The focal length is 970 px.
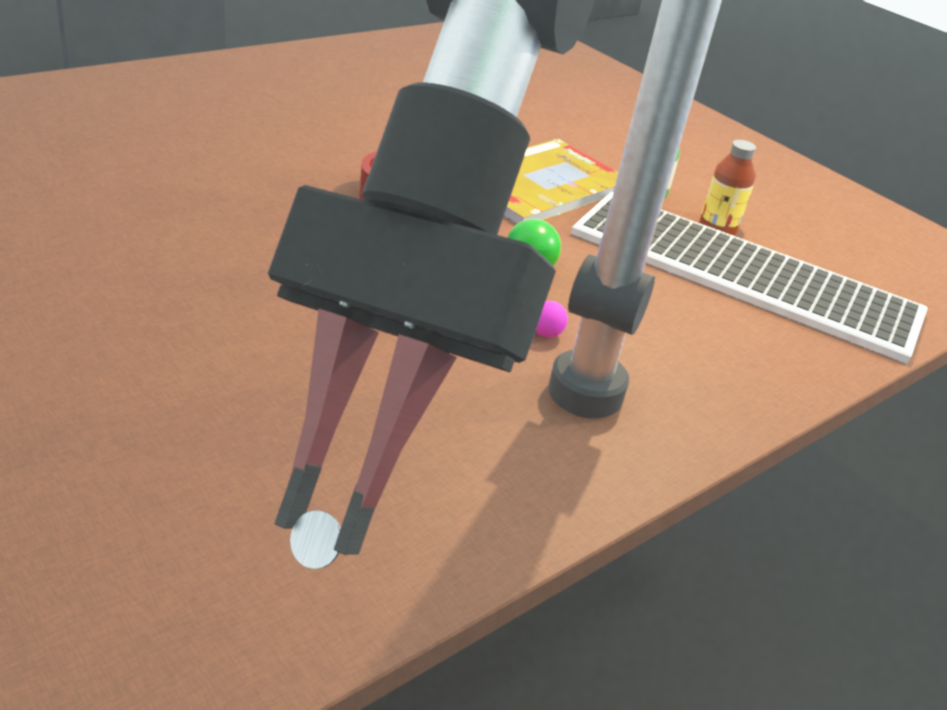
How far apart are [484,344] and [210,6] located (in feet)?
10.37

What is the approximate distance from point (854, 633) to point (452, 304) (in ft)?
5.23

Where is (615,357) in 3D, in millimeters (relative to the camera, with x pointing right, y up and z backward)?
(139, -2, -950)

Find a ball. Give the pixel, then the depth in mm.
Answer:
(552, 320), 1048 mm

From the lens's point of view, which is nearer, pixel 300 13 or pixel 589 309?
pixel 589 309

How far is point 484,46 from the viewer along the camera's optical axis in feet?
1.39

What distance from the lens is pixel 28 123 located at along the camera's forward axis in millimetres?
1316

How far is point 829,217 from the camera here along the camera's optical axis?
1.41 m

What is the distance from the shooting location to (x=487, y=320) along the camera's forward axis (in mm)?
400

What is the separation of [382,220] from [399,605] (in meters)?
0.42

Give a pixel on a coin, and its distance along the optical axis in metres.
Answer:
[314, 539], 0.433 metres

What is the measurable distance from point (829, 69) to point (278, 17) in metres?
2.38

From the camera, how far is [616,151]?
4.924ft

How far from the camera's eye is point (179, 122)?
137.9 cm

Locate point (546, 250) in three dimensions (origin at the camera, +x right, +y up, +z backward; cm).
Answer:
(8.4, 12.2, -113.3)

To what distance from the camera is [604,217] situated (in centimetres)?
128.6

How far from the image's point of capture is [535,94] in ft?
5.39

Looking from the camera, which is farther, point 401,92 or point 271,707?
point 271,707

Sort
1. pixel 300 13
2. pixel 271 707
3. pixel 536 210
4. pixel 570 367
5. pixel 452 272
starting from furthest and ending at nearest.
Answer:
1. pixel 300 13
2. pixel 536 210
3. pixel 570 367
4. pixel 271 707
5. pixel 452 272
